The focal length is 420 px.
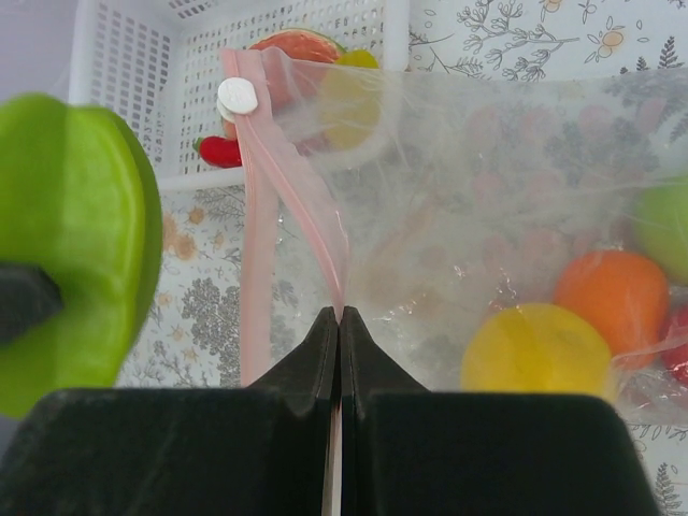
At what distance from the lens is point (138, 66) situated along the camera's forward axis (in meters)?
0.461

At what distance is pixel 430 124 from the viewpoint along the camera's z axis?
14.27 inches

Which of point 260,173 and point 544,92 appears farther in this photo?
point 544,92

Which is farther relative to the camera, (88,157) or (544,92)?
(544,92)

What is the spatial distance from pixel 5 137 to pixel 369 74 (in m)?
0.294

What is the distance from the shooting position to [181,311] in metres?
0.475

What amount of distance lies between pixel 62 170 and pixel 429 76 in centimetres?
32.9

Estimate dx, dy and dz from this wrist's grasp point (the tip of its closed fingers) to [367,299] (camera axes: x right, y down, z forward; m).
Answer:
(0.022, 0.013, 0.229)

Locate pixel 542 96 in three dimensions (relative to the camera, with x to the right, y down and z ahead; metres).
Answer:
(0.156, -0.131, 0.329)

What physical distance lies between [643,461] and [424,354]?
0.538ft

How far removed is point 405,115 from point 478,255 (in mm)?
137

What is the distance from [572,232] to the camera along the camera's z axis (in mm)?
313

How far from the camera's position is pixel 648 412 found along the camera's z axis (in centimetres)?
28.3

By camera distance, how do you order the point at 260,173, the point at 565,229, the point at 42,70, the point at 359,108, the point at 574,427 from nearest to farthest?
the point at 574,427
the point at 260,173
the point at 565,229
the point at 359,108
the point at 42,70

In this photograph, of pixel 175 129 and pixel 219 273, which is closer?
pixel 219 273

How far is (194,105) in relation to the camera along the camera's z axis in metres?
0.483

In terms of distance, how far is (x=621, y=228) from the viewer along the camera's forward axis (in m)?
0.299

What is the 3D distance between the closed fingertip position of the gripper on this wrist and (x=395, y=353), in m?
0.228

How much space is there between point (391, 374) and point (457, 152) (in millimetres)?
303

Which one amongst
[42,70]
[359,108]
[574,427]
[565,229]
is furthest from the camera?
[42,70]

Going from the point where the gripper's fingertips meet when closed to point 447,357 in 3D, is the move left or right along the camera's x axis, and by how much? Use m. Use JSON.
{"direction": "right", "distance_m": 0.086}

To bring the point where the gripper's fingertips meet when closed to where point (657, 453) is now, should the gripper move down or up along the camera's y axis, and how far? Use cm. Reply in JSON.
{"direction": "down", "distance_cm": 10.9}

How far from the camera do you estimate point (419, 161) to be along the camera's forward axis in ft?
1.196

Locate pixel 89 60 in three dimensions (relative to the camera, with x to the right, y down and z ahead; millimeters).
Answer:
(-258, -205, 423)

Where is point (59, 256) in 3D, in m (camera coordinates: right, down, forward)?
(-0.077, -0.002, 0.114)

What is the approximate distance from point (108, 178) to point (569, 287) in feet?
0.976

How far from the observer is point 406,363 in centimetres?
35.9
